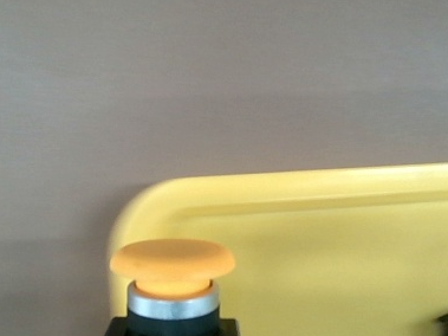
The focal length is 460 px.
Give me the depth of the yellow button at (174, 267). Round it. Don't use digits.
six inches
